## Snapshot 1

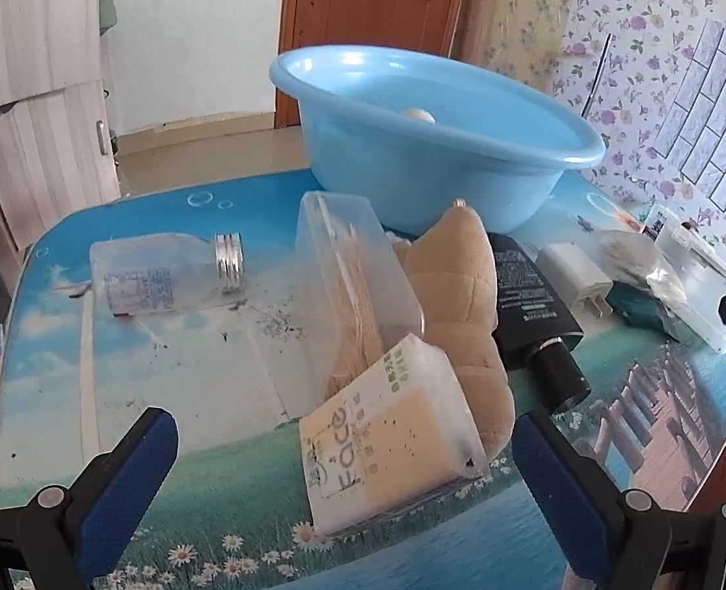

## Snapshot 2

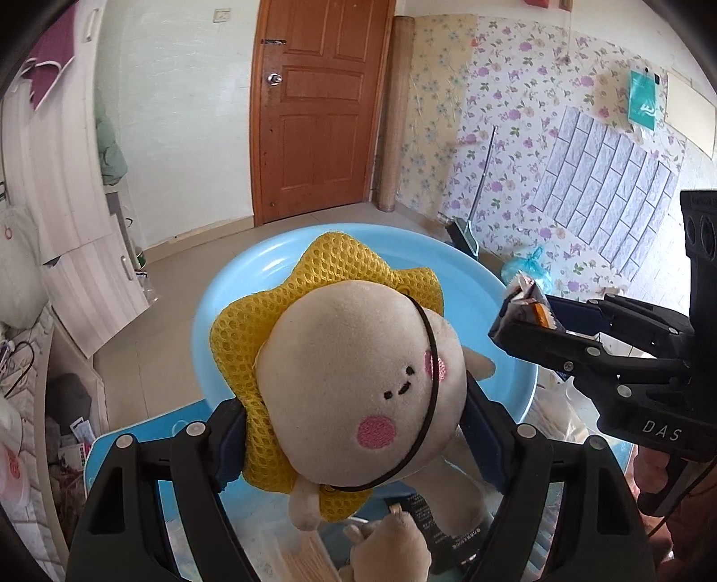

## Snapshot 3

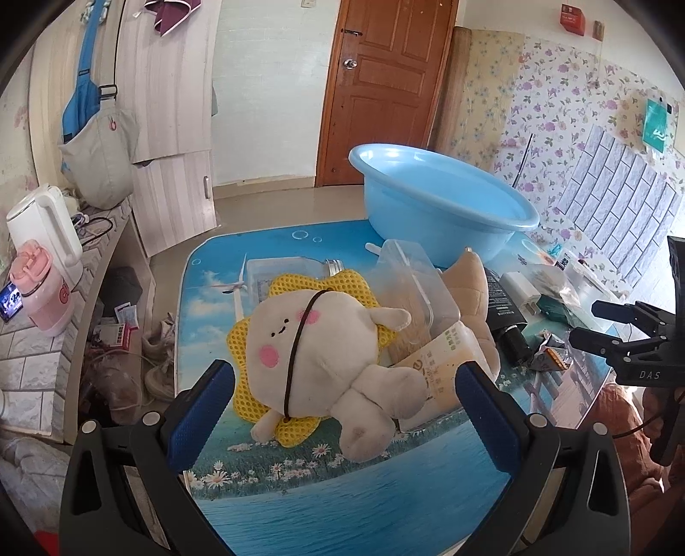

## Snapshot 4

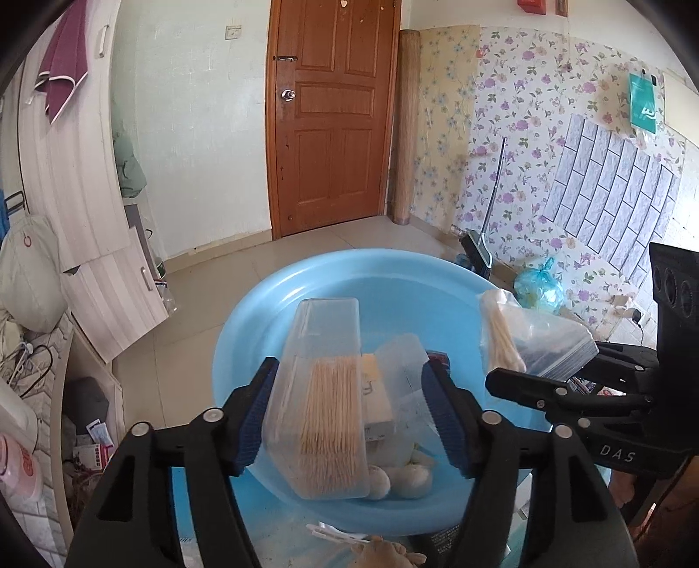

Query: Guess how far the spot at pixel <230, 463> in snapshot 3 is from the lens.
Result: That's 0.12 m.
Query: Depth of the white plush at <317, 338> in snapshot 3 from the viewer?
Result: Maybe 0.12 m.
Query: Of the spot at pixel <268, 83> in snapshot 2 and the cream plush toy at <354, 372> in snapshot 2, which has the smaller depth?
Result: The cream plush toy at <354, 372> in snapshot 2, it seems.
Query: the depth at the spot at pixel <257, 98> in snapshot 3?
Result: Depth: 1.13 m.
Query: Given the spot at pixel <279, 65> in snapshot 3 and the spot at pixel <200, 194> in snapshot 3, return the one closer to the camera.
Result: The spot at pixel <200, 194> in snapshot 3 is closest.
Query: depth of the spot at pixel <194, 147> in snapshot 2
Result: Around 1.02 m.
